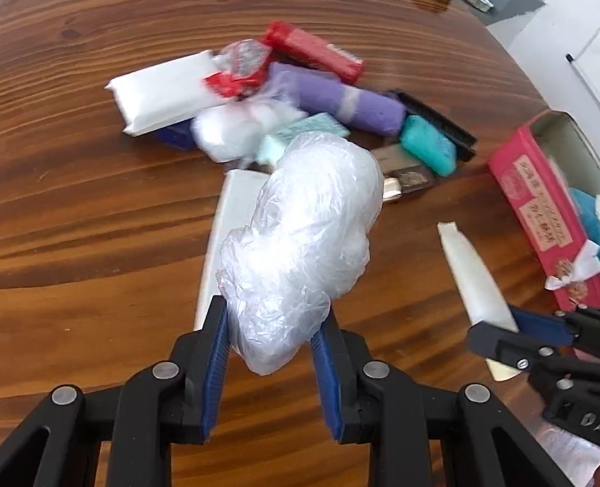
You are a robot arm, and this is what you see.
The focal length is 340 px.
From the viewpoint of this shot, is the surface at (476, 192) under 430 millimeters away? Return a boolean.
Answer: True
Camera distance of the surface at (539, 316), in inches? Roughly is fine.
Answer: The range from the camera to the surface at (539, 316) is 6 inches.
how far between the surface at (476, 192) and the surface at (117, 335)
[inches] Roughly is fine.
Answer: The real-world distance between the surface at (476, 192) and the surface at (117, 335) is approximately 12 inches.
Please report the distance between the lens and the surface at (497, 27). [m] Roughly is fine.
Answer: The distance between the lens and the surface at (497, 27) is 1.04 meters.
